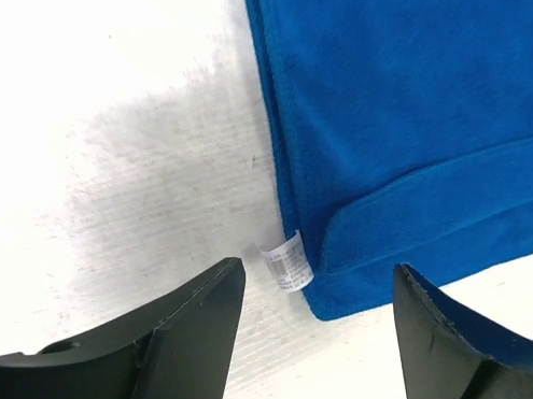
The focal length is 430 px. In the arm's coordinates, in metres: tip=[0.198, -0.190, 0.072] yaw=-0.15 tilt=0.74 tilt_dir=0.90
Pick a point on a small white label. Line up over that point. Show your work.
Small white label: pixel (286, 262)
Going straight down, the gripper lands at: (270, 228)
Gap right in the picture ≈ 0.004 m
Gap up in the picture ≈ -0.014 m
Picture right, in the arm's axes = (cos(yaw), sin(yaw)) = (cos(-0.15), sin(-0.15)) = (0.989, -0.149)
Picture up, in the arm's axes = (-sin(yaw), cos(yaw)) = (0.149, 0.989)
Move = gap right * picture right + gap up * picture up = 0.004 * (0.989, -0.149) + (-0.014) * (0.149, 0.989) = (0.002, -0.014) m
Target = tip + move = (0.198, -0.190) + (0.002, -0.014) = (0.200, -0.204) m
Distance to move = sqrt(0.002^2 + (-0.014)^2) = 0.014 m
Lined up already (within 0.02 m)? 0.014 < 0.02, so yes
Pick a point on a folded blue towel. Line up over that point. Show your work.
Folded blue towel: pixel (451, 88)
Going straight down, the gripper lands at: (270, 228)
Gap right in the picture ≈ 0.094 m
Gap up in the picture ≈ 0.066 m
Picture right, in the arm's axes = (cos(yaw), sin(yaw)) = (cos(-0.15), sin(-0.15)) = (0.989, -0.149)
Picture up, in the arm's axes = (-sin(yaw), cos(yaw)) = (0.149, 0.989)
Move = gap right * picture right + gap up * picture up = 0.094 * (0.989, -0.149) + 0.066 * (0.149, 0.989) = (0.103, 0.051) m
Target = tip + move = (0.198, -0.190) + (0.103, 0.051) = (0.301, -0.139) m
Distance to move = sqrt(0.103^2 + 0.051^2) = 0.115 m
Lined up already (within 0.02 m)? 0.115 >= 0.02, so no
